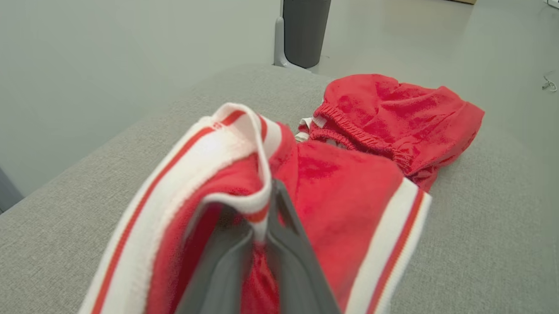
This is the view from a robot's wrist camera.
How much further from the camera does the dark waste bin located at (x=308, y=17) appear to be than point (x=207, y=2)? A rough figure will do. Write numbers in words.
thirty-seven centimetres
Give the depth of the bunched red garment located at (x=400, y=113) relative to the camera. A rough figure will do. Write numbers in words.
thirty-seven centimetres
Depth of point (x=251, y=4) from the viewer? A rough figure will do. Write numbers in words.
one hundred centimetres
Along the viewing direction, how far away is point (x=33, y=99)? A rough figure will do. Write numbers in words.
fifty-five centimetres
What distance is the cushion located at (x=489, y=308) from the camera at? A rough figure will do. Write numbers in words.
twenty-five centimetres
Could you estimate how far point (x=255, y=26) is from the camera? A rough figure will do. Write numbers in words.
one hundred six centimetres
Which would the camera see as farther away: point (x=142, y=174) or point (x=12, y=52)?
point (x=12, y=52)
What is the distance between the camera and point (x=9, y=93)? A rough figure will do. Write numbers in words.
fifty-one centimetres
